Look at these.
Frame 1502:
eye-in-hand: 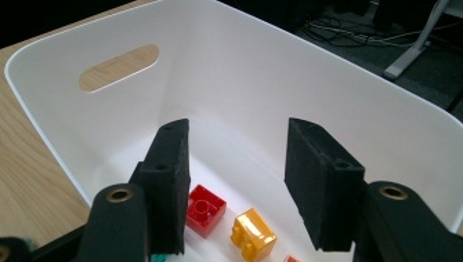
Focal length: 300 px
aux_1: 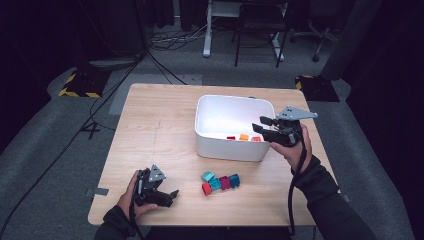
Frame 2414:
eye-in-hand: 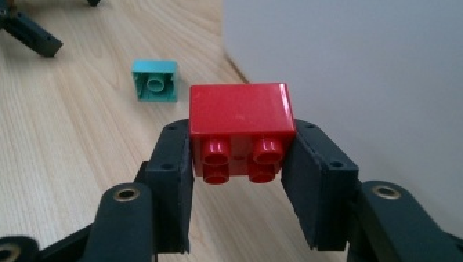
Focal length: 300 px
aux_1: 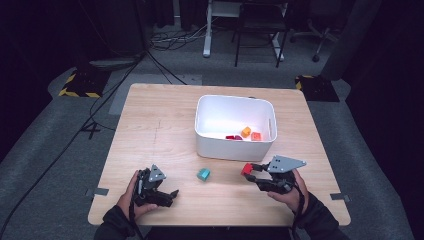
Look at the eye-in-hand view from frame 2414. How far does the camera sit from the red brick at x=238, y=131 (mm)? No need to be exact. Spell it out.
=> eighty-nine millimetres
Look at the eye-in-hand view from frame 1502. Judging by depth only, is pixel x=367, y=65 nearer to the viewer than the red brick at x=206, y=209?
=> no
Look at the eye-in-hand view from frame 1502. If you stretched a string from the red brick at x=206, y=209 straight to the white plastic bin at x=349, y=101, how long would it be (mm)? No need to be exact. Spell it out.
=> one hundred forty-three millimetres
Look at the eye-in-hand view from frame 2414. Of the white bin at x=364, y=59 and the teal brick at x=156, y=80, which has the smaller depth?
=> the white bin
